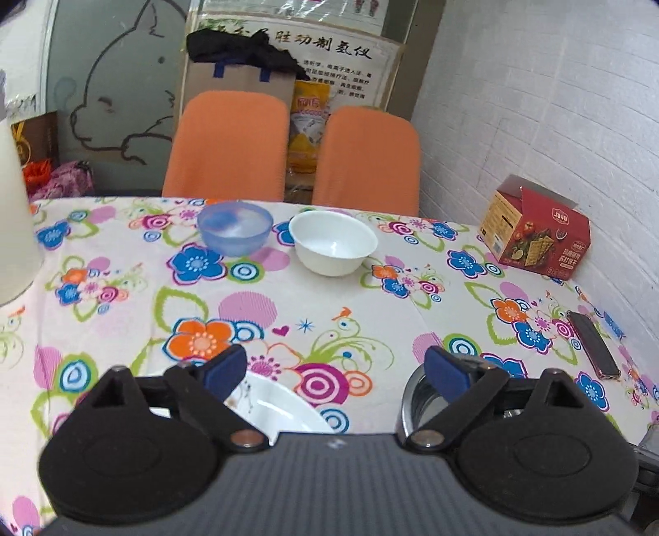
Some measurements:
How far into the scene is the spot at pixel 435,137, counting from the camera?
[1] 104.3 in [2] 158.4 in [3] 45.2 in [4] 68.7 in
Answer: [3]
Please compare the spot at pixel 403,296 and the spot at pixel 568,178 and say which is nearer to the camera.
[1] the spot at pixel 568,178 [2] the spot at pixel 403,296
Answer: [2]
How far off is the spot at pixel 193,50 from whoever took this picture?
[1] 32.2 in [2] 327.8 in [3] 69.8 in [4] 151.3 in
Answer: [1]
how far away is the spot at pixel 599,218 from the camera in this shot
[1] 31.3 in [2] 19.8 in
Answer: [2]
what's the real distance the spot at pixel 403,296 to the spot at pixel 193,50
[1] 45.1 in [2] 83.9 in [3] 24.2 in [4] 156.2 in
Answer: [1]
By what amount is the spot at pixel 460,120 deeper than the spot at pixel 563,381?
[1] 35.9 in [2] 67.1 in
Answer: [1]
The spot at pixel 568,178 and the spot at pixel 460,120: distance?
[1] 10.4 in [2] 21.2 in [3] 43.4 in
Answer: [2]
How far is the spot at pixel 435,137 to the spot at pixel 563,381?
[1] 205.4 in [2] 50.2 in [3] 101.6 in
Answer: [2]
